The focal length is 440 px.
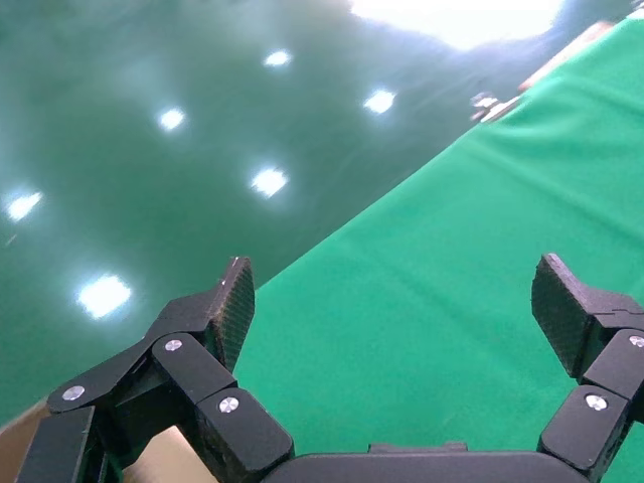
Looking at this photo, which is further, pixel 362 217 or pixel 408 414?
pixel 362 217

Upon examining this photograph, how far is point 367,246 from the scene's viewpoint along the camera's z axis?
56.3 centimetres

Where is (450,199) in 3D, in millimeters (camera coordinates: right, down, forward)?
(178, -58, 593)

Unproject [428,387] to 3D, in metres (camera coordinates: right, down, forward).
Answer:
(0.112, 0.155, 0.451)

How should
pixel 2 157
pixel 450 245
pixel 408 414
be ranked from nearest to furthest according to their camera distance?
1. pixel 408 414
2. pixel 450 245
3. pixel 2 157

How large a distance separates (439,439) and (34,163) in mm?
698

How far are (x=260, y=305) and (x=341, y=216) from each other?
163mm

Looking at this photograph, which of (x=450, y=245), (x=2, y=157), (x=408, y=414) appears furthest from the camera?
(x=2, y=157)

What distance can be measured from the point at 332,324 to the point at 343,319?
0.046 ft

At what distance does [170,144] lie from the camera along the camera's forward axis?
70.8 centimetres

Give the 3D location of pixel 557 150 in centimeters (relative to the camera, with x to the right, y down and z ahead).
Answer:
(35.6, -13.8, 63.0)

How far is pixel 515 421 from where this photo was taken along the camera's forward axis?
0.421m

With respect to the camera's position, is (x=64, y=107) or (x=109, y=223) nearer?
(x=109, y=223)

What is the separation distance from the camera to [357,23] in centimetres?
86.6

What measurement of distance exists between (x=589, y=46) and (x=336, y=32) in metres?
0.477

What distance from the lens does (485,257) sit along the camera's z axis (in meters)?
0.534

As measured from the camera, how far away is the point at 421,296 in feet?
1.682

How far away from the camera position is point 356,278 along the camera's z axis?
0.537m

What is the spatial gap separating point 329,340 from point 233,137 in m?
0.377

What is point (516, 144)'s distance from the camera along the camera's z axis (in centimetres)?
64.2

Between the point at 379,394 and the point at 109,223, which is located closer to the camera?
the point at 379,394

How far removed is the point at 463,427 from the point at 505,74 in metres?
0.604

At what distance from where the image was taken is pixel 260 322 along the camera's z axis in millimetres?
517
